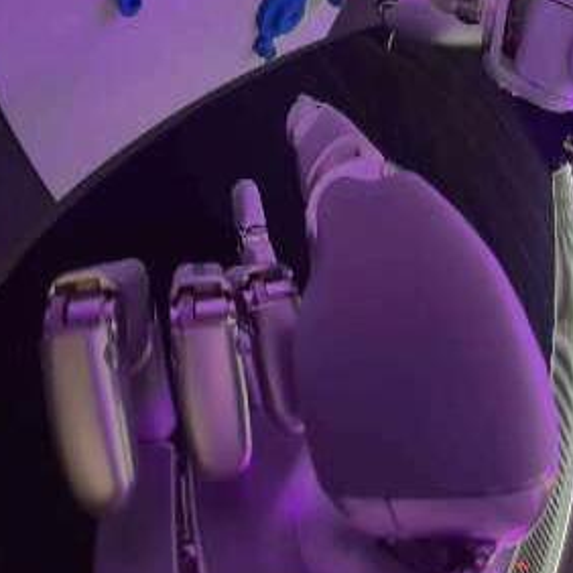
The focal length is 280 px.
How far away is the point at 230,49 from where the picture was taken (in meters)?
0.224

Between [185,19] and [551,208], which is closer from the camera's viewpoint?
[185,19]

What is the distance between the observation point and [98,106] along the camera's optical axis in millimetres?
154

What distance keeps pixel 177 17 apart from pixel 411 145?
97.0cm

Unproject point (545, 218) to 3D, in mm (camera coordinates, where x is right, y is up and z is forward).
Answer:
(1897, 338, 1406)

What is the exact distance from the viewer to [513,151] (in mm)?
1333

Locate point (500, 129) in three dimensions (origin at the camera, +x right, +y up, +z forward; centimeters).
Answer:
(141.3, 80.7, 131.9)

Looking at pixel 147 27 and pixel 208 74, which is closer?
pixel 147 27

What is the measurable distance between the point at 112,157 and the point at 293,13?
20.3 centimetres

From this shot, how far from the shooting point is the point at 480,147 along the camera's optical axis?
1133mm

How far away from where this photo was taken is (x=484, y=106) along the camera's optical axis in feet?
4.172

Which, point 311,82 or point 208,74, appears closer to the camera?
point 208,74

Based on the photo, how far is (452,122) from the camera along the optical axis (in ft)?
3.456

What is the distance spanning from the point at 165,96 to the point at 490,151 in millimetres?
1654

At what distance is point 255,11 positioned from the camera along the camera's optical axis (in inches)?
7.86

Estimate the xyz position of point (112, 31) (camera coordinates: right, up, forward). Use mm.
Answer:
(-106, 111, 114)

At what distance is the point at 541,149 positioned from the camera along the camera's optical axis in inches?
65.11

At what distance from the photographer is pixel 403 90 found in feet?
3.084

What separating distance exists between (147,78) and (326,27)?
0.280m

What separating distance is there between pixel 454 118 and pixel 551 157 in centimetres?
173.8

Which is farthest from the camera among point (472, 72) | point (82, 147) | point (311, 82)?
point (472, 72)

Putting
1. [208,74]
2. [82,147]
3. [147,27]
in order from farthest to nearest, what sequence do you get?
[208,74], [82,147], [147,27]

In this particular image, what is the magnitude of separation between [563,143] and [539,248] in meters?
1.272
